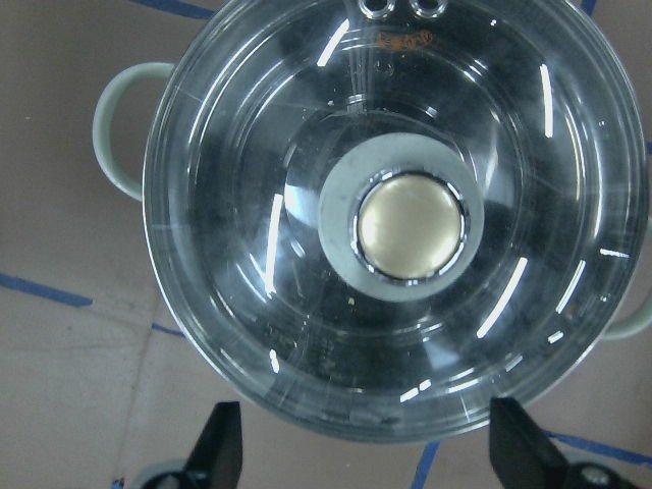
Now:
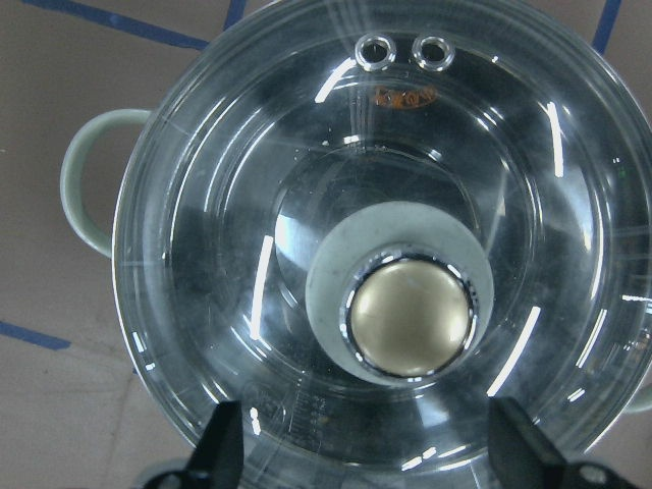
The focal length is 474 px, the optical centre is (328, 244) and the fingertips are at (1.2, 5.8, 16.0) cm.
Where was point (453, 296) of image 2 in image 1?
[447, 206]
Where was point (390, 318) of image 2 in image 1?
[392, 225]
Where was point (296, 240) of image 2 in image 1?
[304, 201]
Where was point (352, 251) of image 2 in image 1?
[358, 177]
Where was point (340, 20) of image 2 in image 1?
out of view
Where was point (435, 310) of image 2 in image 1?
[431, 217]
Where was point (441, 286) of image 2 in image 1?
[437, 197]
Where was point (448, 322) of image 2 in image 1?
[443, 228]
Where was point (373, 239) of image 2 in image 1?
[376, 166]
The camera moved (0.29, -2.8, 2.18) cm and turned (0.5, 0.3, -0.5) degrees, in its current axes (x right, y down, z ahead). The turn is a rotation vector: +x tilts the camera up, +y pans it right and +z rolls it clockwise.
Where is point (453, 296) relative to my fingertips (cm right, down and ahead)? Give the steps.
Match in image 1: (447, 206)
Lens distortion: small
Without the rotation = (447, 206) rotated by (-0.5, -0.3, 0.5) degrees = (445, 211)
Shift in y = 211 - 296 = -85 px
Pixels from centre = 211 - 244 = -33 px
Depth = (focal length · move down - pixels from centre · move ahead) / shift = (474 · (-2.8) - (-33) · 2.18) / (-85) = (-1327.2 - (-71.94)) / (-85) = -1255.26 / (-85) = 14.8 cm
Right of the camera = (x - centre x) · depth / focal length = (453 - 328) · 14.8 / 474 = 3.9 cm
Down from the camera = (y - centre y) · depth / focal length = (296 - 244) · 14.8 / 474 = 1.6 cm
From the fingertips = (right, down, depth) - fingertips = (3.9, 1.6, 14.8) - (1.2, 5.8, 16.0) = (2.7, -4.2, -1.2) cm
Between the fingers? no
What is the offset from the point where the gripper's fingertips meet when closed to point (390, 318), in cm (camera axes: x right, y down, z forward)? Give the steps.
Match in image 1: (392, 225)
Lens distortion: small
Without the rotation = (392, 225) rotated by (-0.5, -0.3, 0.5) degrees = (390, 230)
Shift in y = 230 - 318 = -88 px
Pixels from centre = 230 - 244 = -14 px
Depth = (focal length · move down - pixels from centre · move ahead) / shift = (474 · (-2.8) - (-14) · 2.18) / (-88) = (-1327.2 - (-30.52)) / (-88) = -1296.68 / (-88) = 14.7 cm
Right of the camera = (x - centre x) · depth / focal length = (390 - 328) · 14.7 / 474 = 1.9 cm
Down from the camera = (y - centre y) · depth / focal length = (318 - 244) · 14.7 / 474 = 2.3 cm
From the fingertips = (right, down, depth) - fingertips = (1.9, 2.3, 14.7) - (1.2, 5.8, 16.0) = (0.7, -3.5, -1.3) cm
Between the fingers? no
